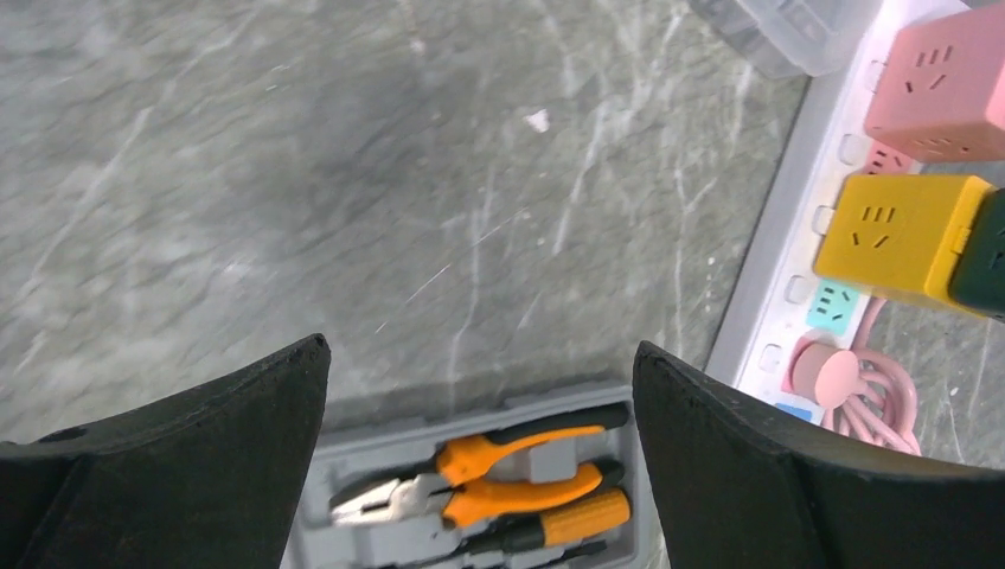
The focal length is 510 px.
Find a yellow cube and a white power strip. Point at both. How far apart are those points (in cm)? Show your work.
Yellow cube: pixel (902, 222), depth ≈ 25.3 cm
White power strip: pixel (780, 317), depth ≈ 29.3 cm
Gap in the image plane ≈ 6.4 cm
Depth gap = 29.3 - 25.3 = 4.0 cm
Straight-line distance = √(gap in the image plane² + depth gap²) = √(6.4² + 4.0²) = 7.5 cm
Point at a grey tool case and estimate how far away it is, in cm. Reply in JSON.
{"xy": [357, 453], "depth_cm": 24.8}
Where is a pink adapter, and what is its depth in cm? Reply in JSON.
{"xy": [936, 112], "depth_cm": 25.1}
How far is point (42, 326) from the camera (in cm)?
21.5
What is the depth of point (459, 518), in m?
0.26
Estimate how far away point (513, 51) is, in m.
0.25
